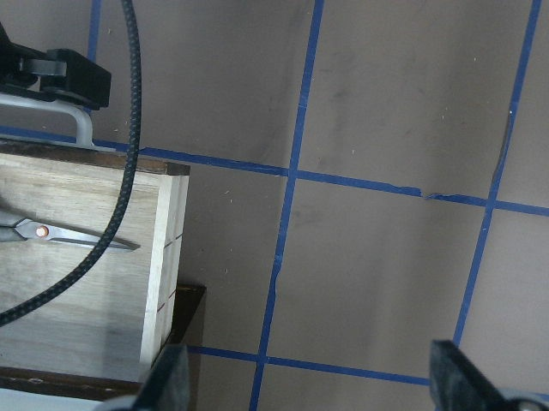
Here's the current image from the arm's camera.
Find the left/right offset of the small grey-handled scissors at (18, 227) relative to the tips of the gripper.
Left: 24.1 cm

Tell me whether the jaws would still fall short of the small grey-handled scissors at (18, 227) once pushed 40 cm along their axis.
No

